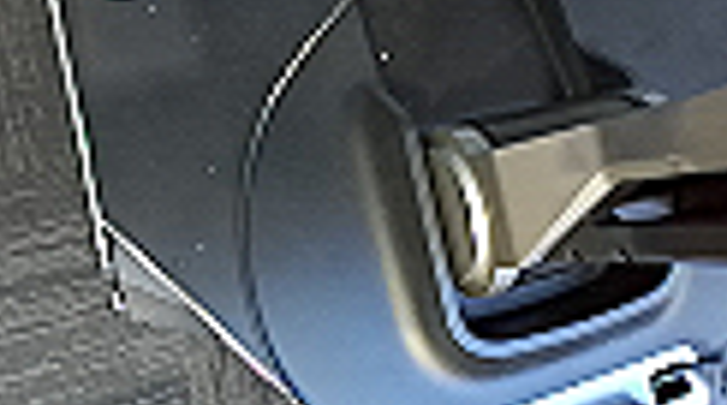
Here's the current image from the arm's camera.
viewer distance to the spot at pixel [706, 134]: 205 mm
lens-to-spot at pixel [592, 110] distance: 392 mm
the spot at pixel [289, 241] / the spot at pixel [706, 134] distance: 269 mm
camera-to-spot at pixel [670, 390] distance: 443 mm
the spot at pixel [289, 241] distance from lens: 391 mm
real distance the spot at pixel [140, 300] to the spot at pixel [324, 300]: 153 mm
